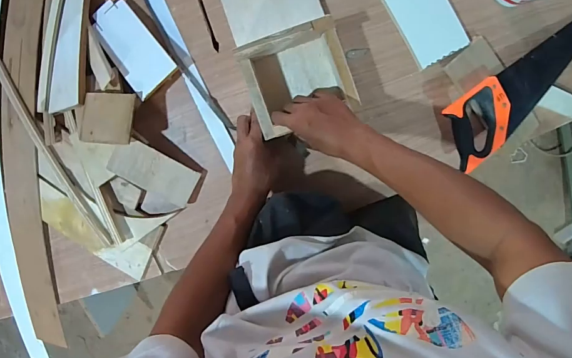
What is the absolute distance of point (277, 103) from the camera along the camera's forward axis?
609 millimetres

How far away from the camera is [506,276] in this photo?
294 mm

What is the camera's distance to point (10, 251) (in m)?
0.705

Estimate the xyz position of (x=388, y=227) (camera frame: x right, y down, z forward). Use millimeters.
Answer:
(166, 80, 611)

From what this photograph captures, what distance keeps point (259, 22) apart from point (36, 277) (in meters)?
0.715

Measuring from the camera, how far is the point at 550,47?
0.590 meters

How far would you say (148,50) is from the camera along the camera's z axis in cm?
59.9

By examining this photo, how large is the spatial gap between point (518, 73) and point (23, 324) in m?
1.243

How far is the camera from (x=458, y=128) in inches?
23.74

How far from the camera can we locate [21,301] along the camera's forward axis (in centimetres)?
73.4

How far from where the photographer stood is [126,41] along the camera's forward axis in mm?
599

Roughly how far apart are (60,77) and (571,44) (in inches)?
39.21

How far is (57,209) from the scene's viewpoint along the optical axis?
68.9 cm

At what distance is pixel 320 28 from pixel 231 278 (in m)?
0.368

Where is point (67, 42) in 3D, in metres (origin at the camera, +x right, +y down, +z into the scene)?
(-0.397, -0.239, 0.581)

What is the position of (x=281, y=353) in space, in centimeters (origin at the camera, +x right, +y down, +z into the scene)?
(-0.6, 15.6, 32.0)
